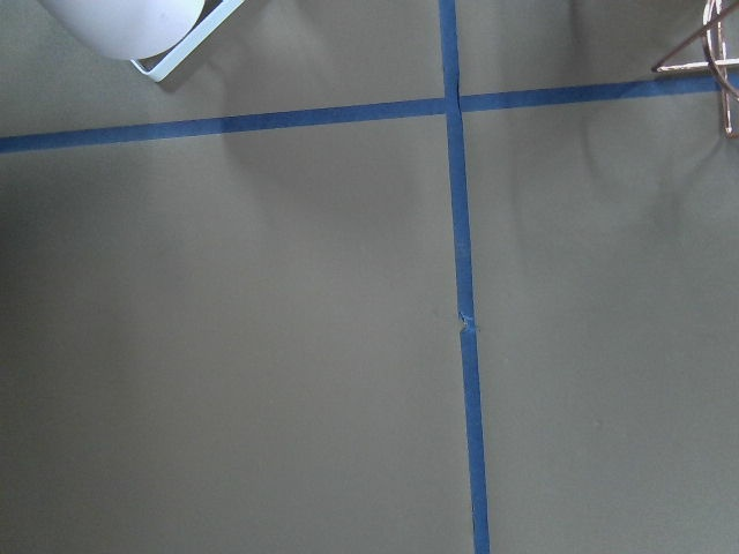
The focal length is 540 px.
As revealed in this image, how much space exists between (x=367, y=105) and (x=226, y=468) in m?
0.247

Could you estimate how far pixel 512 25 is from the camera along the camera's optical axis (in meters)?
0.324

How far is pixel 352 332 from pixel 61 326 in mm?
189

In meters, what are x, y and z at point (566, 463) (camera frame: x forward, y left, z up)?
(0.336, -0.123, -0.115)

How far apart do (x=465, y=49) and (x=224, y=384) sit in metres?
0.258

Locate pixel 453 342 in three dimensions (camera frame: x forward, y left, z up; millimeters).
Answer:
(336, -52, -39)

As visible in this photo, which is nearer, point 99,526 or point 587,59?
point 587,59

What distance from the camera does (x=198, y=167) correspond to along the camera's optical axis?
1.109 feet

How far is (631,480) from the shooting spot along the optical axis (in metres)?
0.335

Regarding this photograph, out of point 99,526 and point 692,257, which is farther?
point 99,526

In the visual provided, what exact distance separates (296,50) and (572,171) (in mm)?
185

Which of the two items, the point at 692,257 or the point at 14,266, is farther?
the point at 14,266

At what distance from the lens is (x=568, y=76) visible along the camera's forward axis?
1.063ft

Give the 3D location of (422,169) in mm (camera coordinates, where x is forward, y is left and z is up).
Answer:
(331, -32, 69)

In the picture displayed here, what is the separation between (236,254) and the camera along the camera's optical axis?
1.114ft

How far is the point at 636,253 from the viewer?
32.7 centimetres

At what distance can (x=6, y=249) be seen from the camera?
1.137 ft

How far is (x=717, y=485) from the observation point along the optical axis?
13.07 inches

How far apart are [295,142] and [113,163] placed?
0.382 ft

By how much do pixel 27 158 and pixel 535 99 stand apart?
1.056 ft

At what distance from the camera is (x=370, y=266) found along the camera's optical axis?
1.102 feet
